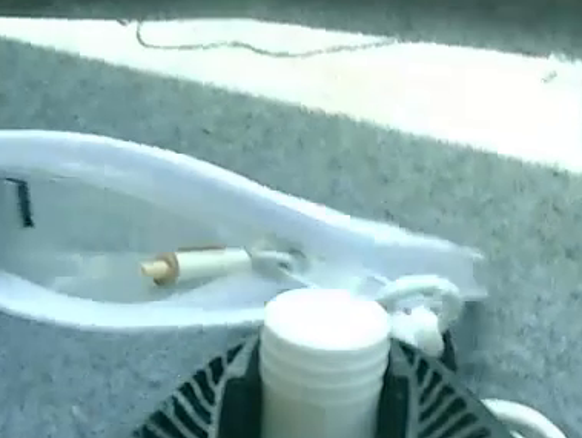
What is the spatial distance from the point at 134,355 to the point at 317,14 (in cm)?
24.7

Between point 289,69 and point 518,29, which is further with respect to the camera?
point 289,69

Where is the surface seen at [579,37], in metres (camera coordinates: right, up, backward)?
(0.165, 0.104, -0.388)

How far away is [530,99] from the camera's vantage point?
1.249ft

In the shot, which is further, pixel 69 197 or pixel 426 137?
pixel 426 137

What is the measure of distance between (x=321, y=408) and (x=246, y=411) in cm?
1.3

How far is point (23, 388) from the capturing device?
0.40m

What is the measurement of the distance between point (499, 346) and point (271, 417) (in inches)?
8.99

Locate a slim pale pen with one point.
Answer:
[195,265]

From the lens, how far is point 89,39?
524mm

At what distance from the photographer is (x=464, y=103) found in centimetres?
39.3

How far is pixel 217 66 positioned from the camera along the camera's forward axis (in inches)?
18.50

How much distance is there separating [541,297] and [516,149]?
3.40 inches

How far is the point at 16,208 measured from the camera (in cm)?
18.5

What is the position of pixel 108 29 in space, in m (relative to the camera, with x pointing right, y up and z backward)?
(-0.133, 0.139, -0.523)

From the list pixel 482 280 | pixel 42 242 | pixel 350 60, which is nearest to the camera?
pixel 42 242

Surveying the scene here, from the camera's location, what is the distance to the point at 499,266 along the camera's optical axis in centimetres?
34.1

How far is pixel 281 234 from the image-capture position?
0.17 meters
